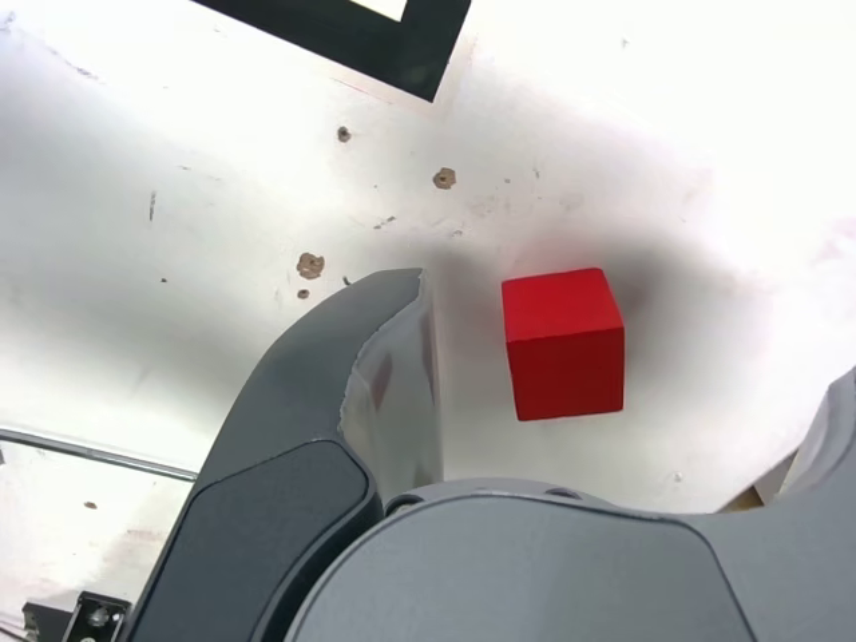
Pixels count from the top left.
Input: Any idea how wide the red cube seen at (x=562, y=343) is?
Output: 0.038 meters
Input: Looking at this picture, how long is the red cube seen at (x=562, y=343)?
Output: 0.055 meters
